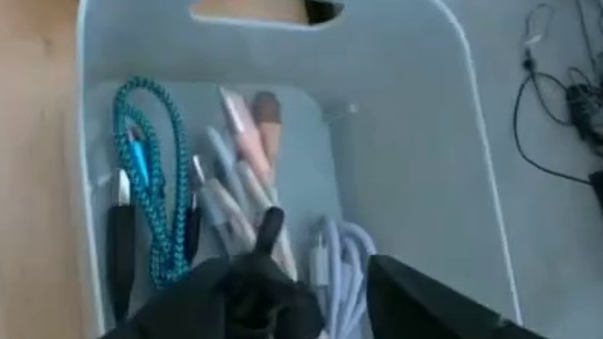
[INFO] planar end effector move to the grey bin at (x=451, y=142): 2.6 inches to the right, then 0.3 inches up
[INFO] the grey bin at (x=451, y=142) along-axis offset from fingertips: 3.3 inches
